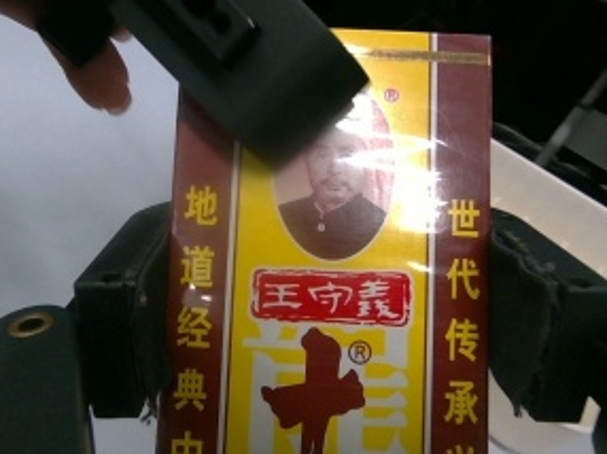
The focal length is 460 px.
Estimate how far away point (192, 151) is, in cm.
7.6
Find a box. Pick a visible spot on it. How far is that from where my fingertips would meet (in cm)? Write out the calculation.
Where the fingertips would meet: at (309, 240), depth: about 11.2 cm
Box: at (327, 329), depth: about 7.4 cm
Ahead = object depth - fingertip depth = 7.4 - 11.2 = -3.8 cm
Right of the fingertips: about 0.0 cm
Down from the fingertips: about 1.2 cm
Distance = sqrt(ahead^2 + right^2 + down^2) = sqrt((-3.8)^2 + 0.0^2 + 1.2^2) = 4.0 cm
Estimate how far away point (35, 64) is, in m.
0.428
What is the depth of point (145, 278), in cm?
6.5
